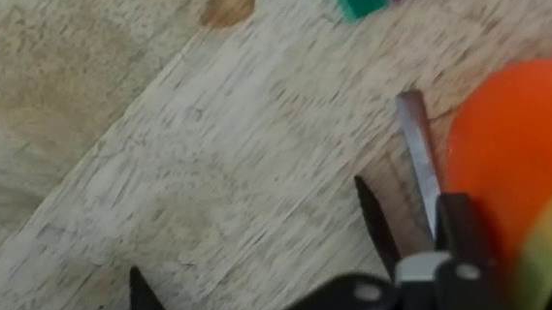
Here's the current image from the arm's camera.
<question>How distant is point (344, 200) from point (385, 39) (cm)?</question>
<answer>From point (385, 39) to point (344, 200) it is 5.8cm.</answer>
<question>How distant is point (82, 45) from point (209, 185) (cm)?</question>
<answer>From point (209, 185) to point (82, 45) it is 6.0cm.</answer>
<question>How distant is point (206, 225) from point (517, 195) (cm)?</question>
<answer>From point (517, 195) to point (206, 225) it is 12.8cm.</answer>
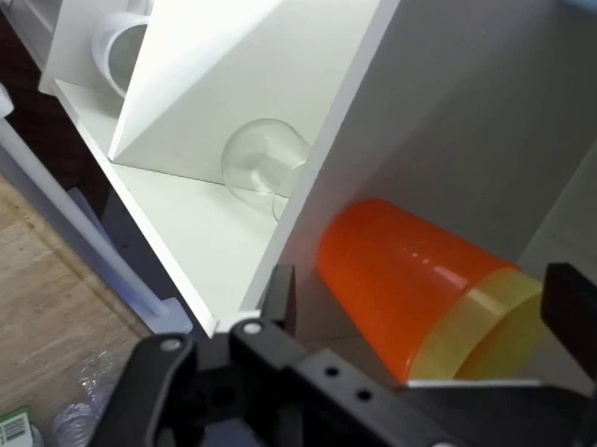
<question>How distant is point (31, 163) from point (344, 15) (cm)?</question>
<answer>From point (344, 15) to point (31, 163) it is 49.9cm.</answer>
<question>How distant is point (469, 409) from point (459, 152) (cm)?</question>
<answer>From point (459, 152) to point (469, 409) it is 21.5cm.</answer>
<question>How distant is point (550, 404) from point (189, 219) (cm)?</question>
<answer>From point (189, 219) to point (550, 404) it is 33.9cm.</answer>
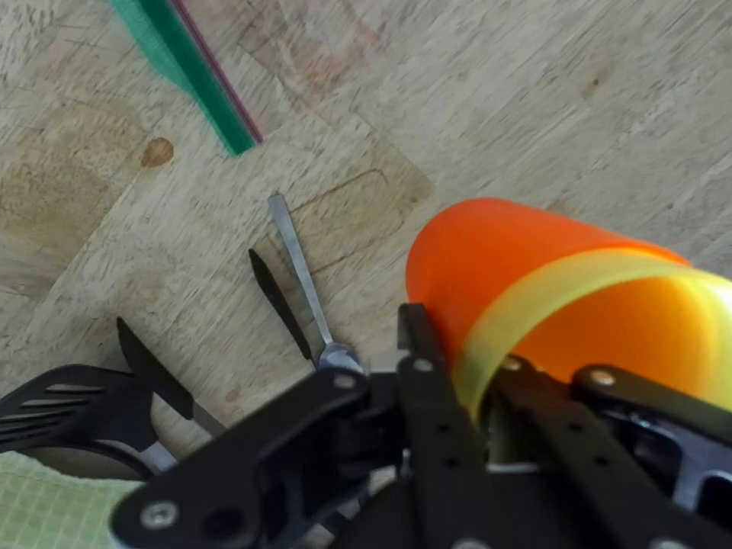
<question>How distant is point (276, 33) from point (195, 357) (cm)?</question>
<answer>From point (195, 357) to point (276, 33) it is 19.0cm.</answer>
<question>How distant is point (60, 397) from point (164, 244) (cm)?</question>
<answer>From point (164, 244) to point (60, 397) it is 9.4cm.</answer>
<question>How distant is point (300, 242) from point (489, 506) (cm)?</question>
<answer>From point (489, 506) to point (300, 242) it is 24.9cm.</answer>
